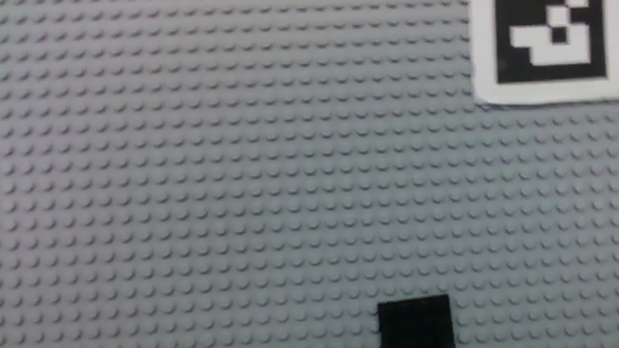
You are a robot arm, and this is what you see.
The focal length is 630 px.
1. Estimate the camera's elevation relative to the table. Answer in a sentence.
The camera is 28.1 cm above the table.
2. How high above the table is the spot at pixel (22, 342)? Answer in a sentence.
Relative to the table, the height of the spot at pixel (22, 342) is 0.0 cm.
